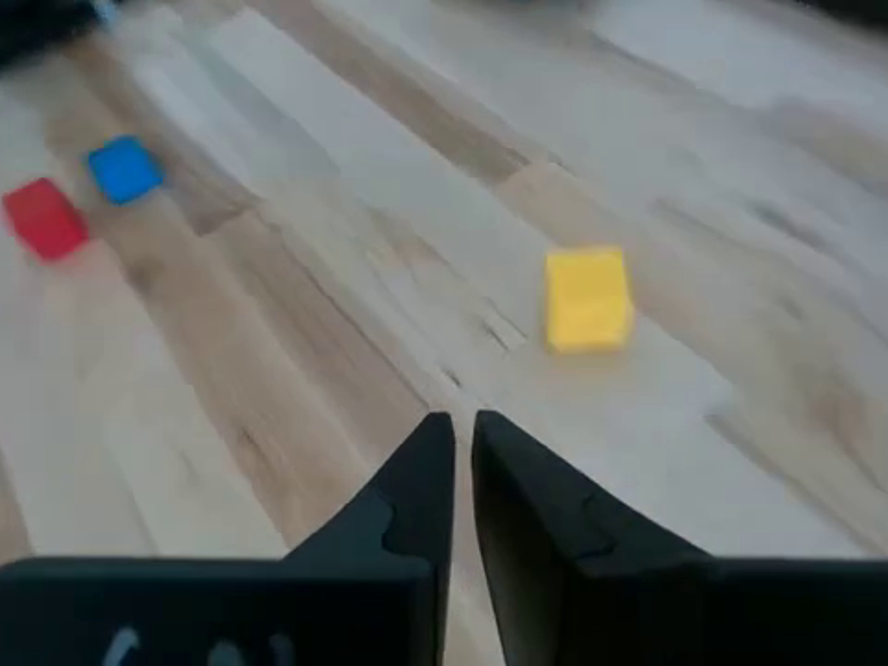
Input: Grasp planning: width of the yellow cube at [587, 298]?
1) 0.9 centimetres
2) 6.2 centimetres
3) 3.2 centimetres
4) 1.7 centimetres
Output: 3) 3.2 centimetres
Input: For my lab report, what is the width of the red cube at [43, 217]?
1) 3.4 centimetres
2) 6.1 centimetres
Output: 1) 3.4 centimetres
Input: In terms of depth, which comes first from the camera: the red cube at [43, 217] or the yellow cube at [587, 298]?
1) the yellow cube
2) the red cube
Output: 1) the yellow cube
Input: Please tell me the depth of the blue cube at [126, 167] as seen from the camera.
1) 19.4 centimetres
2) 34.2 centimetres
Output: 2) 34.2 centimetres
